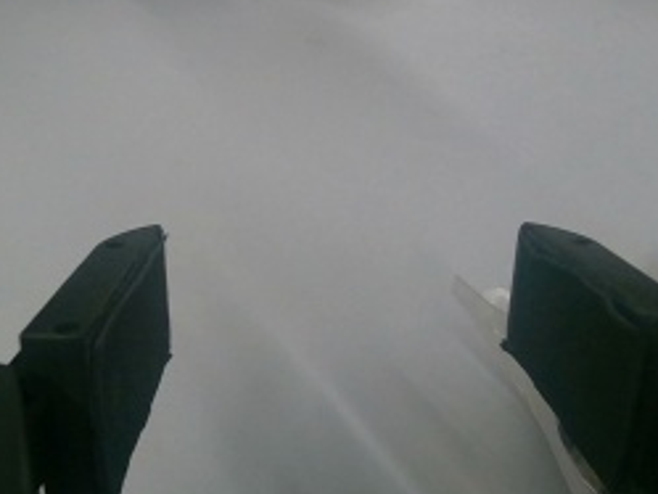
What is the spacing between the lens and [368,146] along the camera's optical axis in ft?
0.679

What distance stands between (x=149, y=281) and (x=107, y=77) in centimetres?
18.0

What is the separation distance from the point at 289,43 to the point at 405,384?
16.0cm

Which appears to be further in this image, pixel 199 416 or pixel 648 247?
pixel 648 247

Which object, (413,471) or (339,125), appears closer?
(413,471)

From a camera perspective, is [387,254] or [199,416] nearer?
[199,416]

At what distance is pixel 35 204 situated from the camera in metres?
0.193

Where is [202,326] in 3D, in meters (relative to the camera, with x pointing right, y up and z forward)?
(-0.037, -0.023, 0.164)

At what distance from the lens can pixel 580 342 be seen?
0.262ft

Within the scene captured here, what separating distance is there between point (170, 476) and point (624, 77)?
21.6 cm

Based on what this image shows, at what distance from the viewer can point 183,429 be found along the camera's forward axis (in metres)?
0.146

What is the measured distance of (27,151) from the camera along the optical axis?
20.9 centimetres

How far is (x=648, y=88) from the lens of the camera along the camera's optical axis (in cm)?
22.5

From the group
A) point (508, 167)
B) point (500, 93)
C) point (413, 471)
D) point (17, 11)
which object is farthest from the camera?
point (17, 11)

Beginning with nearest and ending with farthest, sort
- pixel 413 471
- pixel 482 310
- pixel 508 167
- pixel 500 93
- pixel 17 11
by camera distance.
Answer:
pixel 413 471
pixel 482 310
pixel 508 167
pixel 500 93
pixel 17 11

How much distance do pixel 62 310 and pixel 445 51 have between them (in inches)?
8.24

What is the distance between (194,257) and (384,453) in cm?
8.1

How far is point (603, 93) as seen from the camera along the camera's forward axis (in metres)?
0.223

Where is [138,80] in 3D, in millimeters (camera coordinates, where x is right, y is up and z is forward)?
(-80, 70, 233)

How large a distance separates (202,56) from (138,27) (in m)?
0.042

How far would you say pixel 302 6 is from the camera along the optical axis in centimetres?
26.4

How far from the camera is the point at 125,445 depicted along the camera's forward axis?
0.247ft

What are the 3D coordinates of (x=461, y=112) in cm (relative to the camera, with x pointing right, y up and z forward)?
(4.9, 5.1, 21.8)
